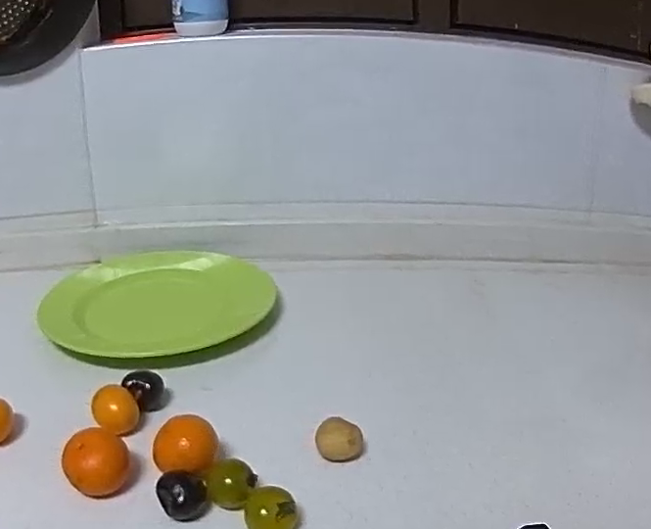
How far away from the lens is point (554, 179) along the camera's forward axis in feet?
2.228

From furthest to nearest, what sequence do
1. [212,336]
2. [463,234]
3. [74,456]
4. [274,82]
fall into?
[463,234] → [274,82] → [212,336] → [74,456]

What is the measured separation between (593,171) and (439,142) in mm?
201

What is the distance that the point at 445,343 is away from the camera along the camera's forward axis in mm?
507

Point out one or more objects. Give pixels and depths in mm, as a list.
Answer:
- green plate (158, 305): 550 mm

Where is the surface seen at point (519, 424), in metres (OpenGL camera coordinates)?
(0.139, -0.108, -0.401)

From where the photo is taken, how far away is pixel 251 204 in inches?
26.14

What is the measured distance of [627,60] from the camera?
0.672 meters

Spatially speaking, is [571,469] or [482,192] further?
[482,192]

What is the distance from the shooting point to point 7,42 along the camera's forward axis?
1.746 ft

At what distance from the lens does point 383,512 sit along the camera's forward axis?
32.0 cm

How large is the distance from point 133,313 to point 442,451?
31.0 centimetres

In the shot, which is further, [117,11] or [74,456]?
[117,11]

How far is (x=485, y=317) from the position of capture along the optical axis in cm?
55.8

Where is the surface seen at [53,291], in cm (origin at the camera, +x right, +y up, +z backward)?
(-26.1, -2.1, -54.1)

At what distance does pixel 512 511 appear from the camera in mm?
320

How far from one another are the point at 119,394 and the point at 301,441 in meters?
0.123

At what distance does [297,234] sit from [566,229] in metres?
0.321
